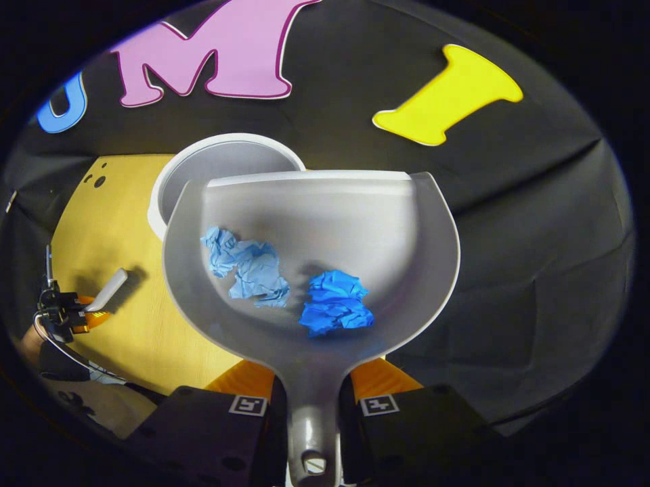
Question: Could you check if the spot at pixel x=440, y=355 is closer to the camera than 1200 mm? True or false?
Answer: True

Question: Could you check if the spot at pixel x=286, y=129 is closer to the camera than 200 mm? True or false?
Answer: False

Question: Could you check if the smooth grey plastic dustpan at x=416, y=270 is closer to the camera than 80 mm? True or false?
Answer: False

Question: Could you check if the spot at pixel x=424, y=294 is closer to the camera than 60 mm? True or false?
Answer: False

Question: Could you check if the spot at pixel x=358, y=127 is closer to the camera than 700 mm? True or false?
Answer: True

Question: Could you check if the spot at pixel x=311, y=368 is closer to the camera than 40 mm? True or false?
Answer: False

